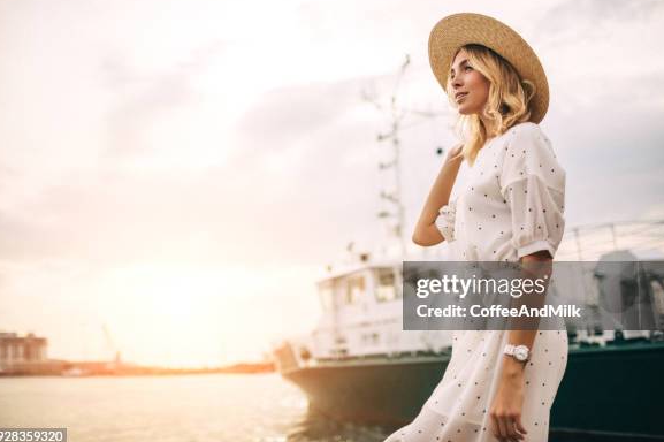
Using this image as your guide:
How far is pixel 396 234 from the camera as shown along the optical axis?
17.6 metres

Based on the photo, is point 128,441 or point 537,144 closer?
point 537,144

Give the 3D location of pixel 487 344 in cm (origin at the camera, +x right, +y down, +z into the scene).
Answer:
(35, 28, 133)

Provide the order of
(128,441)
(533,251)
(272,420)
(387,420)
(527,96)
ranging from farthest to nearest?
(272,420), (128,441), (387,420), (527,96), (533,251)

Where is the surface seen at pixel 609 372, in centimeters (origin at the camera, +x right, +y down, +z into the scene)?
(453, 247, 965)

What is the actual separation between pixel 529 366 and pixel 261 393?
67.9m

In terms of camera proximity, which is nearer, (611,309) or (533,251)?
(533,251)

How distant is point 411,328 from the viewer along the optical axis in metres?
13.6

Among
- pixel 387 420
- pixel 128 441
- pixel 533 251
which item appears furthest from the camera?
pixel 128 441

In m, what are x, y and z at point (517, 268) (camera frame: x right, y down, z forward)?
(0.42, 0.11, 1.33)

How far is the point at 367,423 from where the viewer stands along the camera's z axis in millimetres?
14441

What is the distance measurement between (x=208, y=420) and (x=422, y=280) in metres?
24.6

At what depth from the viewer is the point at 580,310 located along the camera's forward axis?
9809 millimetres

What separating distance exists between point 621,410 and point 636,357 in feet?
3.03

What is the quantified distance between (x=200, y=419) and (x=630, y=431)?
68.5 ft

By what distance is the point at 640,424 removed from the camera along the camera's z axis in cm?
925

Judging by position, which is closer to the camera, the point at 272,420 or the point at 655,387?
the point at 655,387

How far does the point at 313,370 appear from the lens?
16.5 m

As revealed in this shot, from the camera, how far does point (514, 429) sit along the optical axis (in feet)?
4.08

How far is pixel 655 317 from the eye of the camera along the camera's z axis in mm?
9390

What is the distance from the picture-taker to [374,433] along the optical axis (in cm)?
1302

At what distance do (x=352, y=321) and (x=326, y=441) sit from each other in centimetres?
388

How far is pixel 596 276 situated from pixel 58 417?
29316 mm
